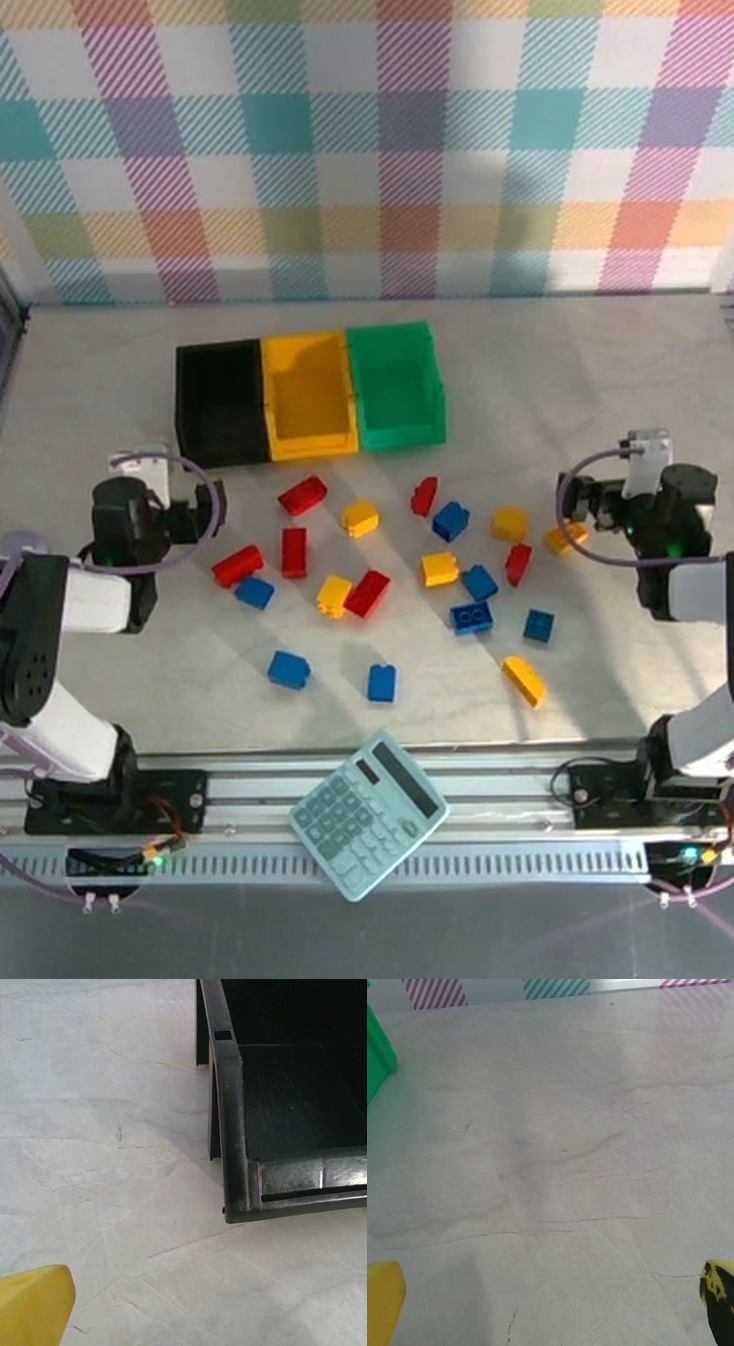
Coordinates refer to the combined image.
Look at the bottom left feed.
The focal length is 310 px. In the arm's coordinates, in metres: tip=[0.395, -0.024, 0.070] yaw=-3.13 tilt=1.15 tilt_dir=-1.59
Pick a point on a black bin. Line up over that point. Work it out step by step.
Black bin: at (342, 1173)
Going straight down, the gripper lands at: (218, 1325)
Error right in the picture ≈ 0.052 m
Error up in the picture ≈ 0.053 m
Picture right, in the arm's axes = (cos(yaw), sin(yaw)) = (cos(-3.13), sin(-3.13)) = (-1.000, -0.012)
Picture up, in the arm's axes = (-sin(yaw), cos(yaw)) = (0.012, -1.000)
Move = error right × picture right + error up × picture up = 0.052 × (-1.000, -0.012) + 0.053 × (0.012, -1.000) = (-0.051, -0.054) m
New position = tip + move = (0.395, -0.024) + (-0.051, -0.054) = (0.344, -0.078) m
Length of the move = √((-0.051)² + (-0.054)²) = 0.074 m
Already lined up (within 0.02 m)? 0.074 ≥ 0.02, so no
